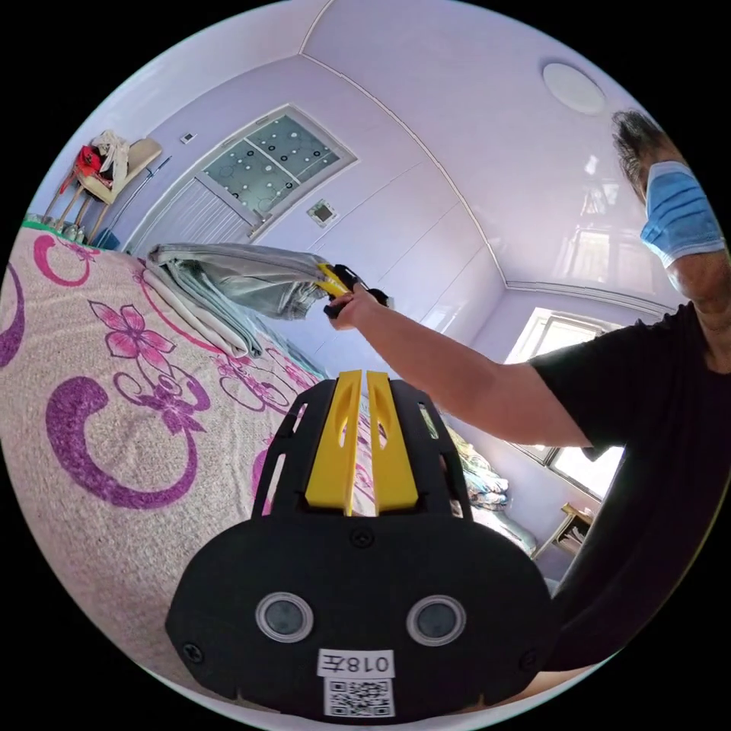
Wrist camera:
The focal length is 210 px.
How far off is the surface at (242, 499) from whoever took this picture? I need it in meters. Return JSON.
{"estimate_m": 0.221}

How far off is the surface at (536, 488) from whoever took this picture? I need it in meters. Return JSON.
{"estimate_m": 1.660}

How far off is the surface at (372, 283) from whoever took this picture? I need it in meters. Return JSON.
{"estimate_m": 2.486}

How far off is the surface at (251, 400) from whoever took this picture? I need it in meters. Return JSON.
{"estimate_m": 0.524}

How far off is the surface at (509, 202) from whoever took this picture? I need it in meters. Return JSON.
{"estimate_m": 2.035}

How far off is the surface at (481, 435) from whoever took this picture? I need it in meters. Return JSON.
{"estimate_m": 2.447}

